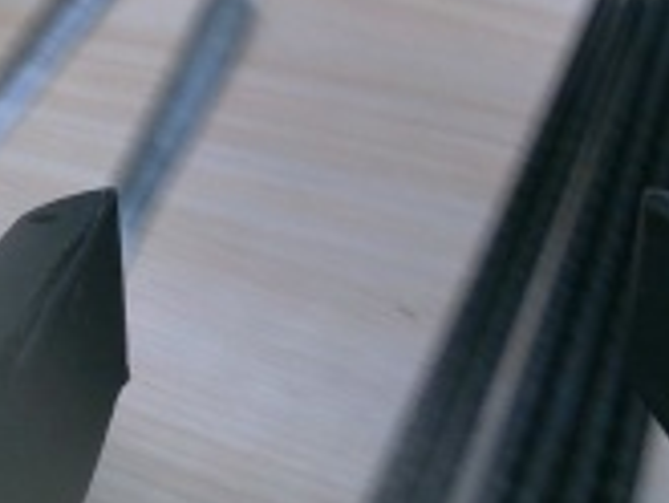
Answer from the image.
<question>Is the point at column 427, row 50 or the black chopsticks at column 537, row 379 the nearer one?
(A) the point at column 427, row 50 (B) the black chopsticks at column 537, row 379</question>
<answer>(B) the black chopsticks at column 537, row 379</answer>
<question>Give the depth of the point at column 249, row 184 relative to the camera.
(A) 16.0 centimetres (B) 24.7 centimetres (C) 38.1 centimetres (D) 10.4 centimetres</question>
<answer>(A) 16.0 centimetres</answer>
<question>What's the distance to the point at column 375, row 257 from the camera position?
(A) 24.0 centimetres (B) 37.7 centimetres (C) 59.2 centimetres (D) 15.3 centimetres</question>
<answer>(D) 15.3 centimetres</answer>
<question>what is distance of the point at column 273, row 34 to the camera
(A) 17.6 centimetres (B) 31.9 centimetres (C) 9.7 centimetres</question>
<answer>(A) 17.6 centimetres</answer>
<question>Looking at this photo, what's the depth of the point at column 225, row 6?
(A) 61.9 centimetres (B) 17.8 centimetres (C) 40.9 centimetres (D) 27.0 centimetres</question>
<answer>(B) 17.8 centimetres</answer>
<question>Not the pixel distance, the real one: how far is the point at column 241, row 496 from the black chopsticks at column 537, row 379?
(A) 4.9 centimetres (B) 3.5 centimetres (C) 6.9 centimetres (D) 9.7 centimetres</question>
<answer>(A) 4.9 centimetres</answer>
